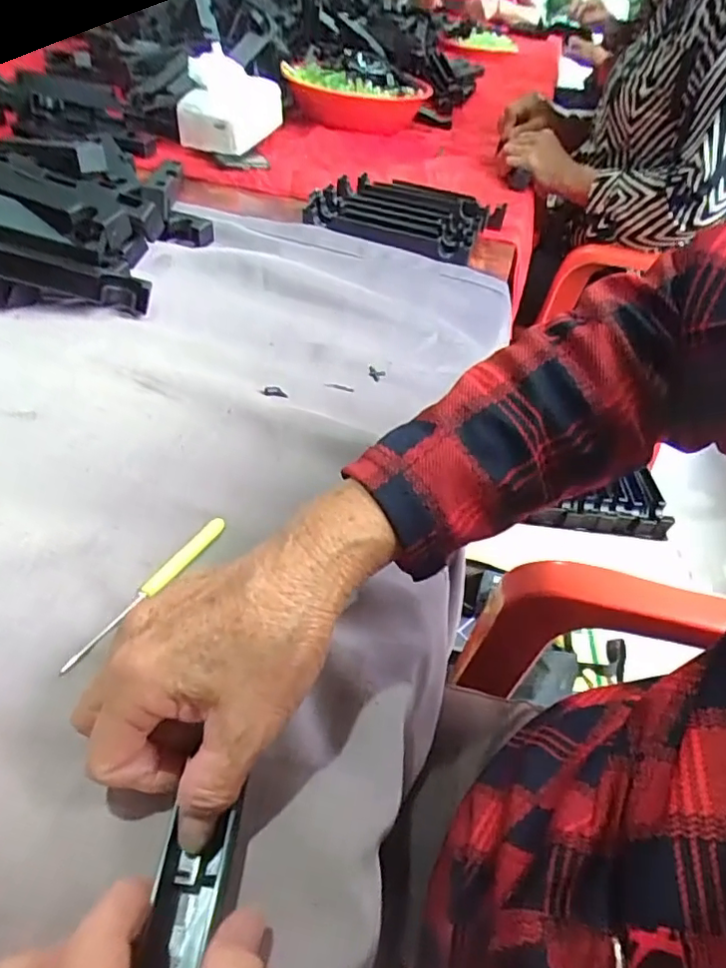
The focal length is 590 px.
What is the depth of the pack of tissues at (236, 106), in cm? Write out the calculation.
Edge pixels: (217, 44), (217, 155)
Real size across the line of sight ≈ 15.7 cm
Size in the image = 155 − 44 = 111 px
Depth = focal length × real size ÷ size in the image = 590 × 15.7 ÷ 111 = 83.5 cm
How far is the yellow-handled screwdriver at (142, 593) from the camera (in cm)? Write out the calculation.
Edge pixels: (59, 676), (223, 520)
Real size across the line of sight ≈ 12.5 cm
Size in the image = √((223 − 59)² + (676 − 520)²) = 226 px
Depth = focal length × real size ÷ size in the image = 590 × 12.5 ÷ 226 = 32.6 cm
